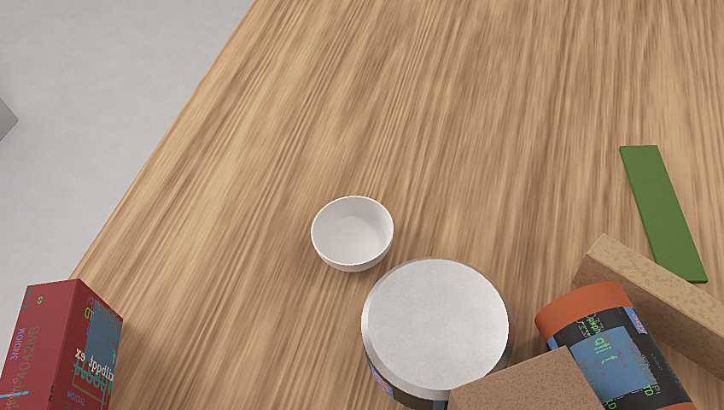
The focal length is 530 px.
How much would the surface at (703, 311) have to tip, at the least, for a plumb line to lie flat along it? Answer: 90°.
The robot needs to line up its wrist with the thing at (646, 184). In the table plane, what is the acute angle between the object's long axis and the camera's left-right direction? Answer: 87°.
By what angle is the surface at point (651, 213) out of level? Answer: 0°.
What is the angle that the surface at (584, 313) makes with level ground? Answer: 21°.
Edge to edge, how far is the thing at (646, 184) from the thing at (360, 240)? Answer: 16.8 cm.
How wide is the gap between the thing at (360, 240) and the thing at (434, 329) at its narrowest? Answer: 1.7 cm.
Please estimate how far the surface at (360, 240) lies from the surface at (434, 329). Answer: 9.4 cm.
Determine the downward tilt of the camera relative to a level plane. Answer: 54°.
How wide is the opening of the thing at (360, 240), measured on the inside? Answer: 5.3 cm.
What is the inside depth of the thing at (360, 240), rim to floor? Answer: 1.6 cm.
